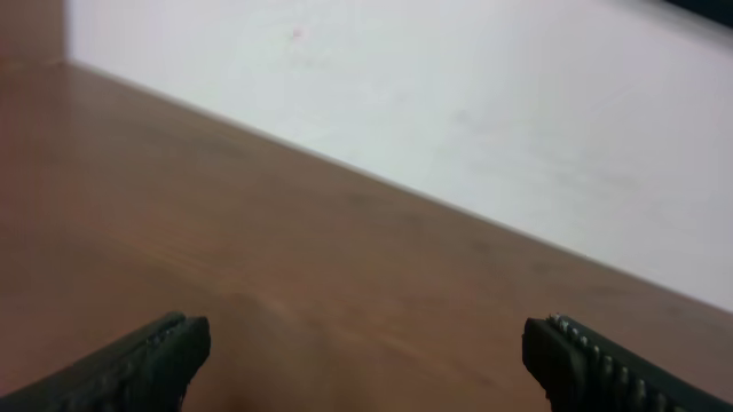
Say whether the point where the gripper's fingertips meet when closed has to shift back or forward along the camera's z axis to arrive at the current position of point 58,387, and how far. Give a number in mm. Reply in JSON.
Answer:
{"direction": "back", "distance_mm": 37}

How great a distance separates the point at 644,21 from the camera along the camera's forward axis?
0.50 m

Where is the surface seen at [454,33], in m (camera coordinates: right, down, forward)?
(0.120, -0.245, 0.527)

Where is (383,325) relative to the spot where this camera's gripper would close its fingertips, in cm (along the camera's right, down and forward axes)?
(1.3, 7.8, 25.2)

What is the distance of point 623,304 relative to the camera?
542mm

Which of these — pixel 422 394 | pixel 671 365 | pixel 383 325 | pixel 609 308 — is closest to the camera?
pixel 422 394

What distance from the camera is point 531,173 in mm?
602

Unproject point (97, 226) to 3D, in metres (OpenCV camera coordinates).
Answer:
(-0.246, 0.018, 0.334)

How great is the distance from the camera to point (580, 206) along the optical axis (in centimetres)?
61.9

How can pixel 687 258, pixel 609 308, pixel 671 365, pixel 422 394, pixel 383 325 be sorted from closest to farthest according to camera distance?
1. pixel 422 394
2. pixel 383 325
3. pixel 671 365
4. pixel 609 308
5. pixel 687 258

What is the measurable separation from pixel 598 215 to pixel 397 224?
1.184 ft

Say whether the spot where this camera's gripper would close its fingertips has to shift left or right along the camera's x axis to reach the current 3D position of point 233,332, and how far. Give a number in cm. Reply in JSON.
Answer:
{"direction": "left", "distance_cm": 10.5}

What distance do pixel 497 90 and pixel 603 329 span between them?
35.5cm

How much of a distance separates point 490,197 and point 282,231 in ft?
1.21

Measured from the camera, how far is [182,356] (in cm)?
9.1

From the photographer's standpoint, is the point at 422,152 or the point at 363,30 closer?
the point at 363,30

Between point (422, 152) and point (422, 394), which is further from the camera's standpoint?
point (422, 152)

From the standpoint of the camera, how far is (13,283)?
0.26 metres

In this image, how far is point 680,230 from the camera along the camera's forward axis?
61.9 centimetres

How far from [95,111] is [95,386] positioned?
579 mm

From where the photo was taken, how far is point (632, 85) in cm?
53.1

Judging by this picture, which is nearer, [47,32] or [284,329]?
[284,329]

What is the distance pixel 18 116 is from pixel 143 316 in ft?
1.15

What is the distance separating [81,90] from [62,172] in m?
0.24

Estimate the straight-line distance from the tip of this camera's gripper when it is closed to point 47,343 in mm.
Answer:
255

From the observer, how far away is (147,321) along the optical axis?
0.893 feet

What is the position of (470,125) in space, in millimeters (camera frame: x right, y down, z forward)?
(156, -126, 579)
